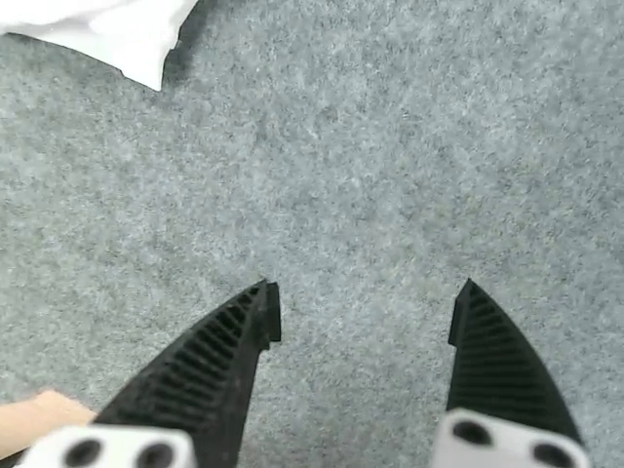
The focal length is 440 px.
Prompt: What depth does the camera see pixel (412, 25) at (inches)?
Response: 8.0 inches

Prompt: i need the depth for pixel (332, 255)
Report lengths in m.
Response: 0.234 metres

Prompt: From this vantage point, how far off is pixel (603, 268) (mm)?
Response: 246 millimetres

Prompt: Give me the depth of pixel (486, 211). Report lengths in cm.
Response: 23.2 centimetres

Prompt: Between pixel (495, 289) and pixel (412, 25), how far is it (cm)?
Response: 14.4 centimetres

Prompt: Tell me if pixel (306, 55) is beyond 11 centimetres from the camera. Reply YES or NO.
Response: YES

